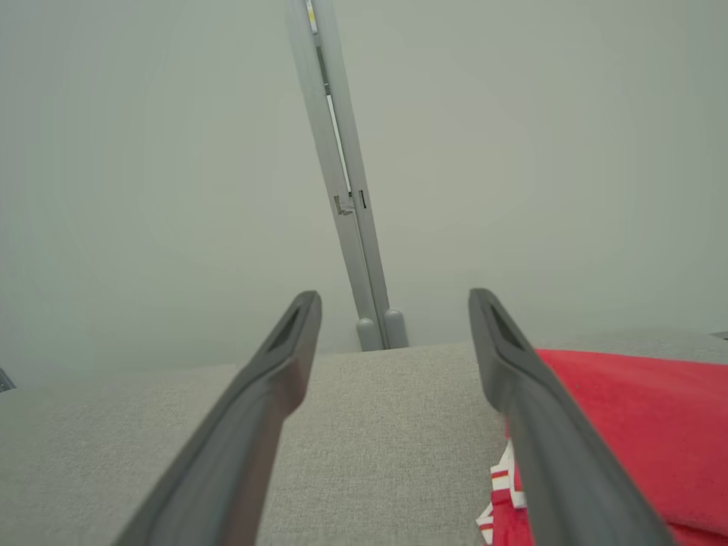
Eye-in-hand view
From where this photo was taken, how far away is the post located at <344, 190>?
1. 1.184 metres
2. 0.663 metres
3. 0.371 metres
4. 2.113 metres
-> 2. 0.663 metres
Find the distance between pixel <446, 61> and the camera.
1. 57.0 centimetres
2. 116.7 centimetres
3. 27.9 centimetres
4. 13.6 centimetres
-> 1. 57.0 centimetres
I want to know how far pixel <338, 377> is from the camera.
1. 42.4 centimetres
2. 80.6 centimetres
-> 1. 42.4 centimetres
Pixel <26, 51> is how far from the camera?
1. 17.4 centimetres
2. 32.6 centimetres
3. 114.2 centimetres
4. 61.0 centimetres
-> 4. 61.0 centimetres
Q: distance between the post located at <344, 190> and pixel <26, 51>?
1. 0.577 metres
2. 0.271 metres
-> 1. 0.577 metres
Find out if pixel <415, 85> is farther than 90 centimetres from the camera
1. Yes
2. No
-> 2. No
